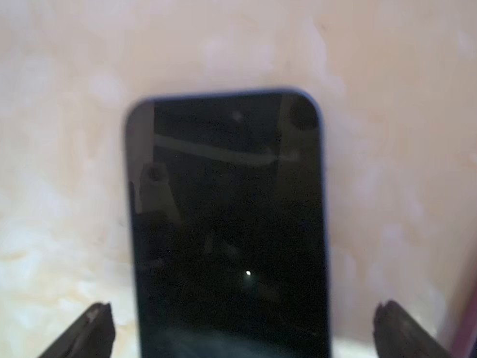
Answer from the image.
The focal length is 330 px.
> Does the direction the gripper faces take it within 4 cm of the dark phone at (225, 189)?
Yes.
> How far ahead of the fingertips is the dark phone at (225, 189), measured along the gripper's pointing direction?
3.7 cm.
